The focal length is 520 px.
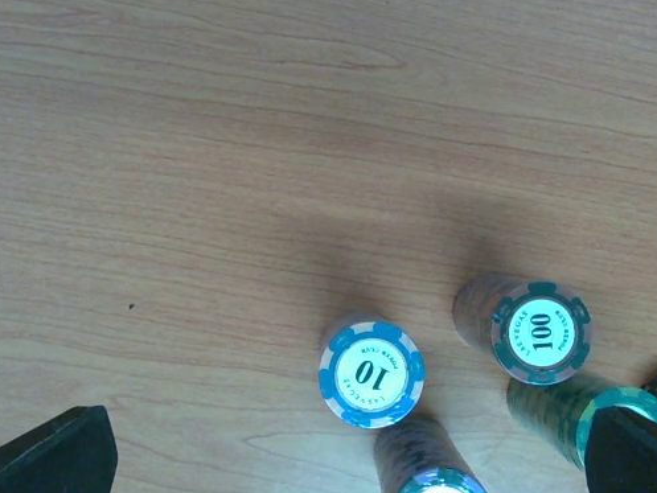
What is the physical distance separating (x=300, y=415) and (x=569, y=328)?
5.31 inches

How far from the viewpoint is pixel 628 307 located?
0.260 metres

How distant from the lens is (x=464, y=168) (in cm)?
26.4

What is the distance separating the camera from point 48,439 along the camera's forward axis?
0.256 feet

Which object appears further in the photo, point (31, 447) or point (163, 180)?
point (163, 180)

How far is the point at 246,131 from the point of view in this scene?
265 millimetres

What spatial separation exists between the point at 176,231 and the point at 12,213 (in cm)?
8.3

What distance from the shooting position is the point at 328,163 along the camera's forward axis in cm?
26.4

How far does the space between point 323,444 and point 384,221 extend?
4.57 inches

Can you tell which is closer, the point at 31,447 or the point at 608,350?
the point at 31,447

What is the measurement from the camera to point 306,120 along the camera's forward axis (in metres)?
0.266

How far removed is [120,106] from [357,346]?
0.175 m

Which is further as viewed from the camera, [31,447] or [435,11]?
[435,11]

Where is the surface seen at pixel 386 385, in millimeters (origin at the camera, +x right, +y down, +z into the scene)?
(22, 52, 192)

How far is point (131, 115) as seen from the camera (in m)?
0.266

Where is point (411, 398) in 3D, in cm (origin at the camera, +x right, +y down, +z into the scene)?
(3.1, 5.7, 19.1)

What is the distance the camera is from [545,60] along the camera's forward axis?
266mm

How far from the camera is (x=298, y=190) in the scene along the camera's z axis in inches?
10.38

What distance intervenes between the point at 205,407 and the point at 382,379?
10.9cm

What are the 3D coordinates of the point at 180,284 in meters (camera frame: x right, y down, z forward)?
(-0.074, 0.019, 0.261)

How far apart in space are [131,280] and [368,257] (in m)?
0.119
